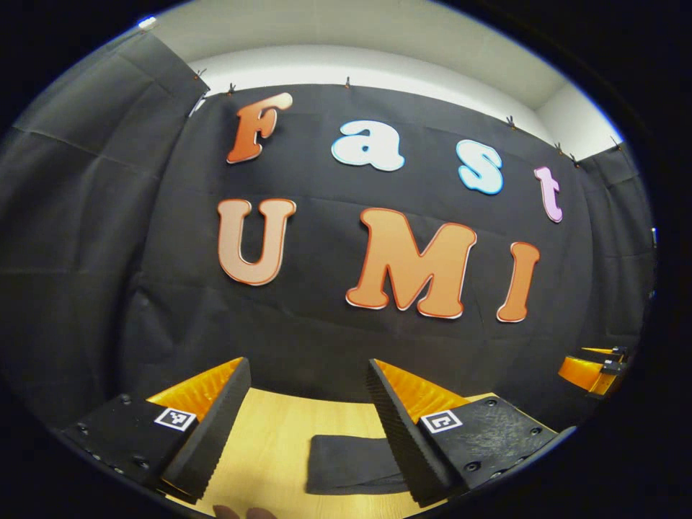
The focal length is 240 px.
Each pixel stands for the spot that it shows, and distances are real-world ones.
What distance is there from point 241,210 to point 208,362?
695mm

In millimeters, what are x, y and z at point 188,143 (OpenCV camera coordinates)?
(-664, -600, 717)

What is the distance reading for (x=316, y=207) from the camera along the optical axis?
0.697 metres

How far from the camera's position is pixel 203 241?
2.472ft

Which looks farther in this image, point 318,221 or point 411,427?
point 318,221

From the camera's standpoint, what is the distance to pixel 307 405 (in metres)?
0.667

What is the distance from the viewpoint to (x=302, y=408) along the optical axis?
64.0 centimetres

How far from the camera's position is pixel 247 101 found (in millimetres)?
761

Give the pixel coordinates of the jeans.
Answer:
(354,465)

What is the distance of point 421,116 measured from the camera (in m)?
0.700

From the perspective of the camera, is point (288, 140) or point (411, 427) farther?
point (288, 140)

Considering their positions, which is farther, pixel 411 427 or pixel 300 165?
pixel 300 165

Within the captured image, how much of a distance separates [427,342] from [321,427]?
0.449 metres

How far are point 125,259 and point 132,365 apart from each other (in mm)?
503

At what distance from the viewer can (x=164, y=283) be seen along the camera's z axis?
0.689m

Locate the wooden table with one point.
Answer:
(282, 447)

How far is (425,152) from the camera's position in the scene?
2.251 feet

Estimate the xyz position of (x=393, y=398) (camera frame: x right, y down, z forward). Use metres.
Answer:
(0.028, 0.079, 0.096)

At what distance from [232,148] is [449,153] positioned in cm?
84.7
